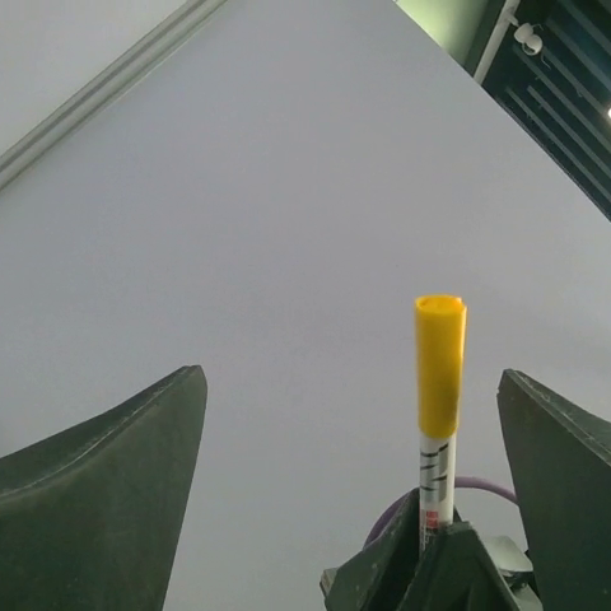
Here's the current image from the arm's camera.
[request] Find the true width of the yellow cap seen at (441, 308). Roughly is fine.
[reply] 1 centimetre.
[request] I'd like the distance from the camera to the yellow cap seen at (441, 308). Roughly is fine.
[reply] 13 centimetres.
